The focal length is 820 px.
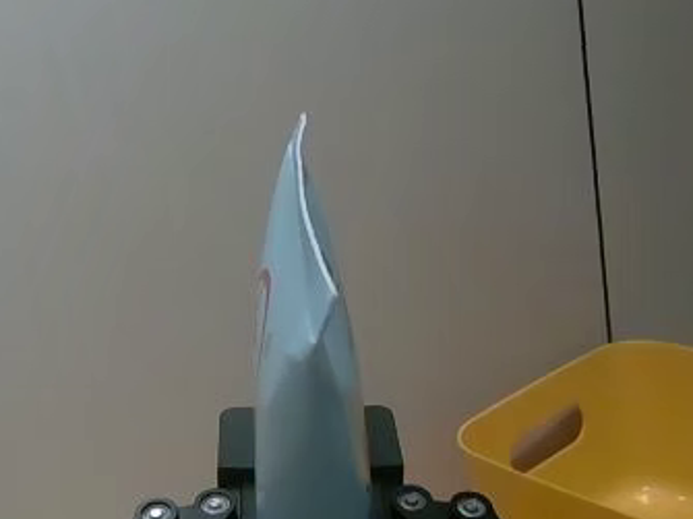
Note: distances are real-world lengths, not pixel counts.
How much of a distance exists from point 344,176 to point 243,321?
103mm

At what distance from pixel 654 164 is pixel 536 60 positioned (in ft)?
0.502

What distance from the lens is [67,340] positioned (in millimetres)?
387

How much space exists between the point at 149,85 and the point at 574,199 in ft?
1.076

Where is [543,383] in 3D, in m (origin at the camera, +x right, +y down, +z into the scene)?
(0.136, 0.086, 0.576)

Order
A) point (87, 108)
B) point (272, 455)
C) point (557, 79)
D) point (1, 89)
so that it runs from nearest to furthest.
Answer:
point (272, 455)
point (1, 89)
point (87, 108)
point (557, 79)

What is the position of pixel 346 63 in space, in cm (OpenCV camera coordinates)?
(-0.1, -11.1, 46.5)

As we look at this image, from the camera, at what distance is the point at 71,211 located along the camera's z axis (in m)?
0.381

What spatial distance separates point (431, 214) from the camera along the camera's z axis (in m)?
0.516

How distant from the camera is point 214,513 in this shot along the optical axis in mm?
153

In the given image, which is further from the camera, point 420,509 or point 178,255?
point 178,255

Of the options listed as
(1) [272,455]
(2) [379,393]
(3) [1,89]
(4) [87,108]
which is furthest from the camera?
(2) [379,393]

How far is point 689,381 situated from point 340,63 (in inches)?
13.47

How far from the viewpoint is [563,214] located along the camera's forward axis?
589mm

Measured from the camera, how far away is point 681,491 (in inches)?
24.10

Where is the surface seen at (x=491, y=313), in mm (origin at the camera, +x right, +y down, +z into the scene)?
(97, 36, 558)

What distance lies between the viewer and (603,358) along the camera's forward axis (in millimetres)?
614

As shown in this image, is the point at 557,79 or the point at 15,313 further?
the point at 557,79

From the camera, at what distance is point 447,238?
0.527 m

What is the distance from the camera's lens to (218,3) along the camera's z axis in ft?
1.359

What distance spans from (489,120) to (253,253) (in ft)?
0.623

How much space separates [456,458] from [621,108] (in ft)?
0.921

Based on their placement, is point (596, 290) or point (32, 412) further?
point (596, 290)
